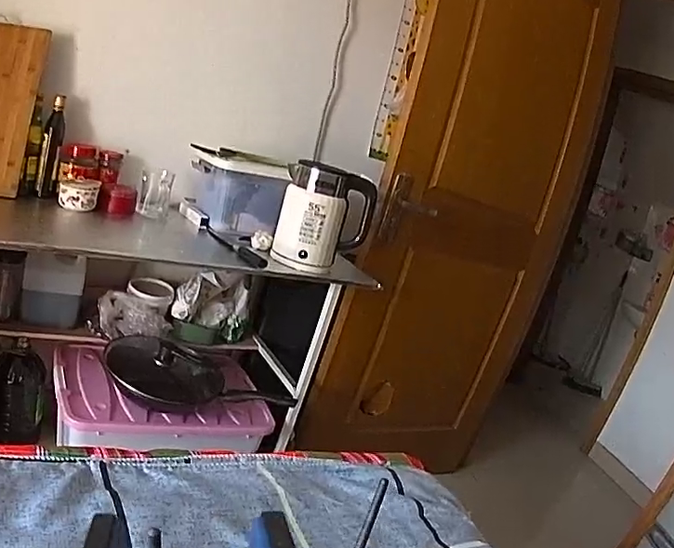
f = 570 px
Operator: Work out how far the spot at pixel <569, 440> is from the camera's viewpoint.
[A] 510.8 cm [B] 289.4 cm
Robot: B
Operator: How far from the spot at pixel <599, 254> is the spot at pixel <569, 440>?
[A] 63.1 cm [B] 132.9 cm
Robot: B
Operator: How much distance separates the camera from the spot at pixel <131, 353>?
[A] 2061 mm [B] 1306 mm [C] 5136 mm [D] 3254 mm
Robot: B
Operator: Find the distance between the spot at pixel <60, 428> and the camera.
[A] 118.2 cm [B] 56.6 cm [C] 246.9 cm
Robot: A
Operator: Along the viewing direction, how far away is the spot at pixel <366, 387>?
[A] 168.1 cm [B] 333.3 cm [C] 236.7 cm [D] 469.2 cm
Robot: A
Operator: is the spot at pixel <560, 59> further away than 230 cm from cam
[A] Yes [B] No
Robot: B
